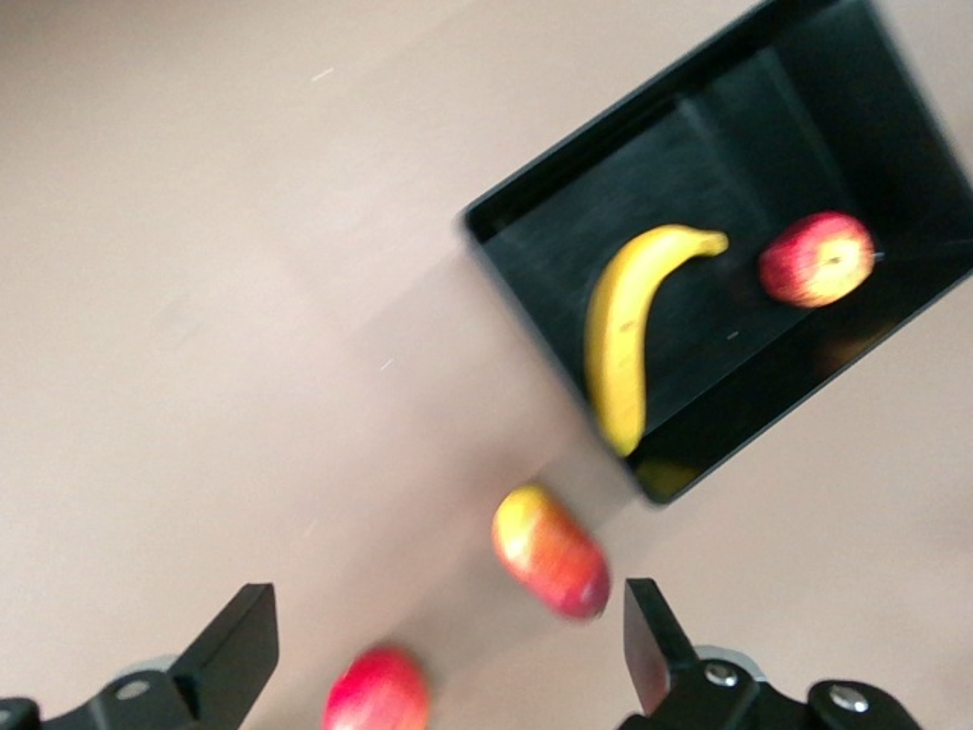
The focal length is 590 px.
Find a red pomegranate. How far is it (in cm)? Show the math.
Location: (377, 692)
Edge pixels: (332, 687), (427, 687)
Apparent size = 427 - 332 = 95 px
True size ≈ 7.4 cm
Distance = focal length · true size / apparent size = 590 · 7.4 / 95 = 46.0 cm
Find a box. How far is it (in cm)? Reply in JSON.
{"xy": [517, 228], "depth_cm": 47.1}
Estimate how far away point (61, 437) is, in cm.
43.9
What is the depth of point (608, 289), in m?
0.466
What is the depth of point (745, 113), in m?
0.488
